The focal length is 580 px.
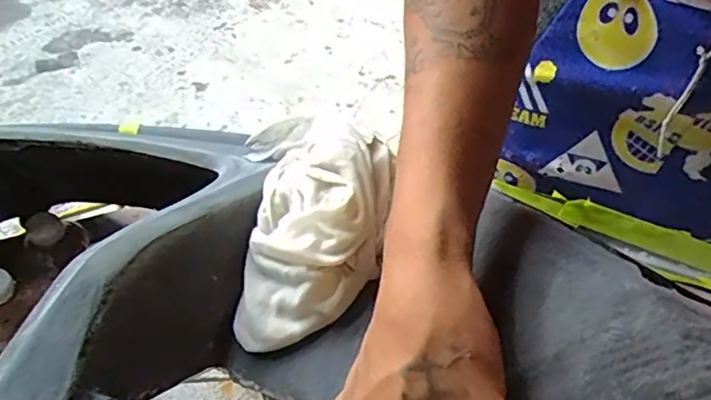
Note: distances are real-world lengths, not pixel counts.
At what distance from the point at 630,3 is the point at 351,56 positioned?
1.32m

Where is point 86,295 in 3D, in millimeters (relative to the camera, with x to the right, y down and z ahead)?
(-133, 47, 285)

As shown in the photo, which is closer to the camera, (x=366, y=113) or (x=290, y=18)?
(x=366, y=113)

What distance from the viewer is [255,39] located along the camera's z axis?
1.74m

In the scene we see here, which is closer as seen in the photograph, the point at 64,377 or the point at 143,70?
the point at 64,377

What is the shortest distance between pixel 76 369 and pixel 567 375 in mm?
226

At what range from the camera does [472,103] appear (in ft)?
0.95

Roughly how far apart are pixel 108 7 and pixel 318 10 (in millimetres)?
667

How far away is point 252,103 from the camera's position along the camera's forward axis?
1.58m

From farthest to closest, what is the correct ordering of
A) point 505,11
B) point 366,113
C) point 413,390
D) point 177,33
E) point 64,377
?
point 177,33, point 366,113, point 505,11, point 64,377, point 413,390

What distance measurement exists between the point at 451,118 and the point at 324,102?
133.7cm

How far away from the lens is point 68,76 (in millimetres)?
1649

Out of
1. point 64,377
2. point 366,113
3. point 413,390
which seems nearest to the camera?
point 413,390

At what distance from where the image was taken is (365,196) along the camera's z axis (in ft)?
1.07

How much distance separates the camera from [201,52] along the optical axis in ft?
5.56

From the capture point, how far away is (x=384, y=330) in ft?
0.80

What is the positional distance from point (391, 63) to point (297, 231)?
1.47 meters

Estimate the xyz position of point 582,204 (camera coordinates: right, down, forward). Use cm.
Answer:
(16.3, 0.3, 41.4)

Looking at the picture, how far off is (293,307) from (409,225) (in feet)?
0.32

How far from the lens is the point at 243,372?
1.080 feet

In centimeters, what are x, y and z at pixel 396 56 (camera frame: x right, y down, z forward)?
(12.3, -43.1, 173.5)

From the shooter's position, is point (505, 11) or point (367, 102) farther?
point (367, 102)

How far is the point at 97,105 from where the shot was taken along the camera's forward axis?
159.9 cm
